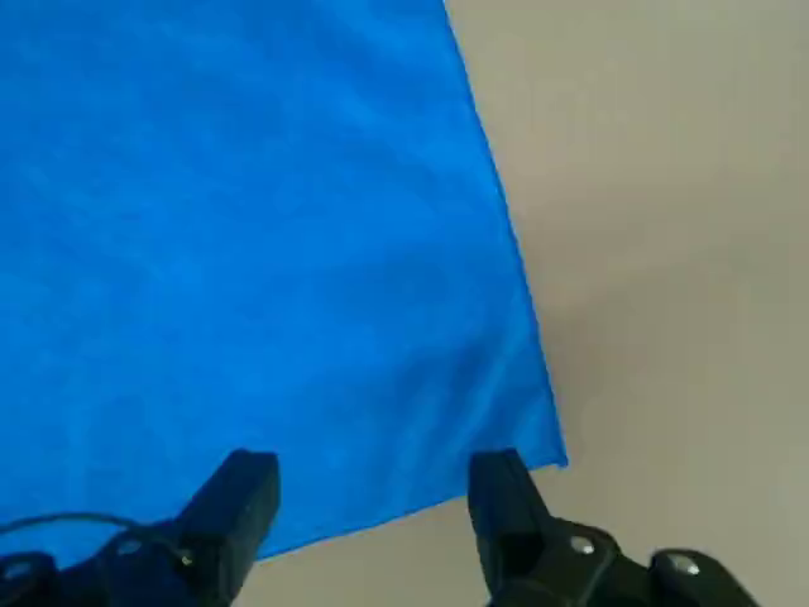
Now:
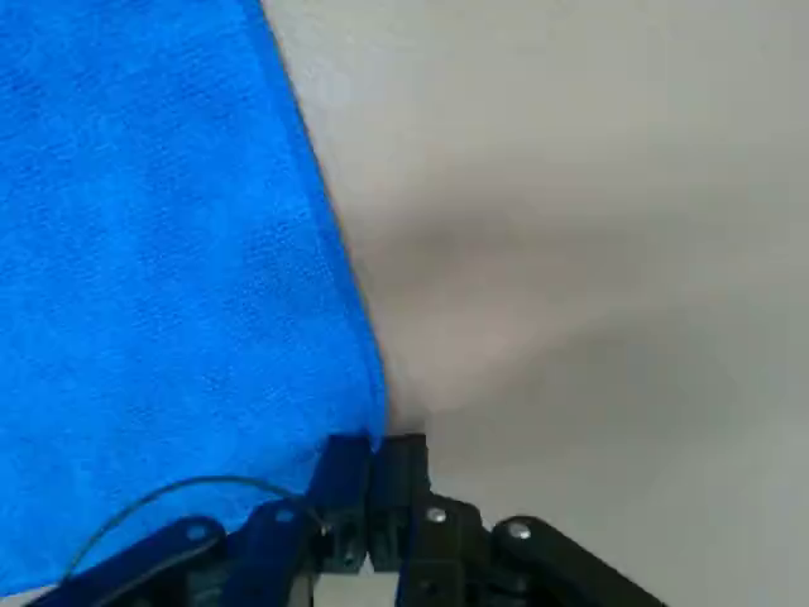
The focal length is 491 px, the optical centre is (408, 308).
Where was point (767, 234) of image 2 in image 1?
[750, 330]
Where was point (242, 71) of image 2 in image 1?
[498, 258]
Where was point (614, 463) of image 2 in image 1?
[673, 452]
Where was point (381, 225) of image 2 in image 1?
[558, 329]
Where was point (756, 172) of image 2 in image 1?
[743, 301]
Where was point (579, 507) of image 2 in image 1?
[654, 479]
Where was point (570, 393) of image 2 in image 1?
[650, 414]
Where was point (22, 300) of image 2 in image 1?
[367, 370]
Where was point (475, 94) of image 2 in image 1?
[609, 267]
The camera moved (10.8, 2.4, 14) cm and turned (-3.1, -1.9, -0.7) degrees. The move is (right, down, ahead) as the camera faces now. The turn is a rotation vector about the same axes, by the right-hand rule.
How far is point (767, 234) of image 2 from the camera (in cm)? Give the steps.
In image 1: (750, 330)
Lens distortion: small
Corrected for the turn = (750, 330) rotated by (3.1, 1.9, 0.7) degrees = (774, 308)
Disparity in y = 308 - 234 = 74 px
Pixels from centre = 308 - 308 = 0 px
Depth = (focal length * move down - pixels from centre * move ahead) / disparity = (491 * 2.4 - 0 * 14) / 74 = (1178.4 - 0) / 74 = 1178.4 / 74 = 15.9 cm
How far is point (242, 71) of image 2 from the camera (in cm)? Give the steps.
In image 1: (498, 258)
Lens distortion: small
Corrected for the turn = (498, 258) rotated by (3.1, 1.9, 0.7) degrees = (516, 232)
Disparity in x = 516 - 242 = 274 px
Pixels from centre = 516 - 408 = 108 px
Depth = (focal length * move right - pixels from centre * move ahead) / disparity = (491 * 10.8 - 108 * 14) / 274 = (5302.8 - 1512) / 274 = 3790.8 / 274 = 13.8 cm
